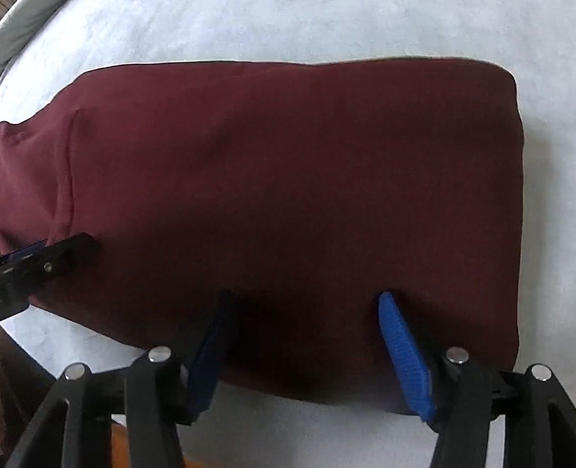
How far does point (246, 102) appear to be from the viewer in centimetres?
13.7

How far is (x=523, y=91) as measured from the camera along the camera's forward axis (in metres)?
0.132

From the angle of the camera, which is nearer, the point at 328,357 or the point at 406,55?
the point at 328,357

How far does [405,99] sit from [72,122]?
0.214 m

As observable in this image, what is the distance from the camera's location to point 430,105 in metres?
0.116

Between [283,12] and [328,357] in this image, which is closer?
[328,357]

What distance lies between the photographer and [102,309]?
5.72 inches

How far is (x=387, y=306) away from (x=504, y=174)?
0.262 ft

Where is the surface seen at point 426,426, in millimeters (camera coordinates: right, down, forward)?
(65, 94, 116)

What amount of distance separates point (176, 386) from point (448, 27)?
24.7 cm

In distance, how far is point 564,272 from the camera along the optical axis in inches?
4.28

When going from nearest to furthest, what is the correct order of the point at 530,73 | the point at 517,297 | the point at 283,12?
the point at 517,297 → the point at 530,73 → the point at 283,12

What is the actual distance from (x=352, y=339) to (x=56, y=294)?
0.176 metres

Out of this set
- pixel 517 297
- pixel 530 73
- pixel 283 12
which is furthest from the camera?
pixel 283 12

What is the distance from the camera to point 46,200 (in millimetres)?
174

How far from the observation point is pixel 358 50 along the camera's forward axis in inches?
6.62

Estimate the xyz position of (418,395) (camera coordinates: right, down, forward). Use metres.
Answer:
(0.035, 0.045, 0.070)

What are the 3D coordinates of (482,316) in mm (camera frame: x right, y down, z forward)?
(81, 36, 106)

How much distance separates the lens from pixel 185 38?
218 millimetres

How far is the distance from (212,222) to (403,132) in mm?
93

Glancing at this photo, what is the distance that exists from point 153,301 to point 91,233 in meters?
0.061

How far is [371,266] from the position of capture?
11.9cm

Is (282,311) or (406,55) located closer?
(282,311)
